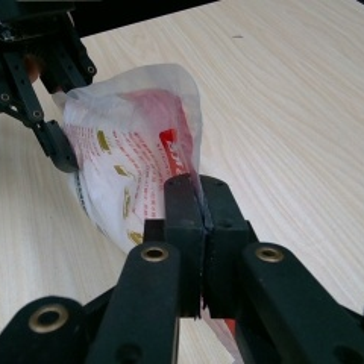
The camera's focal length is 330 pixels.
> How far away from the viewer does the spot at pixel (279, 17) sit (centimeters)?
51
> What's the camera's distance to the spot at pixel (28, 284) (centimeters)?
27
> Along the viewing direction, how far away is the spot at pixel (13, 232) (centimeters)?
30
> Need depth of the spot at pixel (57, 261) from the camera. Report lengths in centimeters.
29
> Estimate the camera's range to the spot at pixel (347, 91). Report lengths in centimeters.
41
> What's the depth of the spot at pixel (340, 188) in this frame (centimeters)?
32
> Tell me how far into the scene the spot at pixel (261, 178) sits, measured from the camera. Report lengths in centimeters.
33
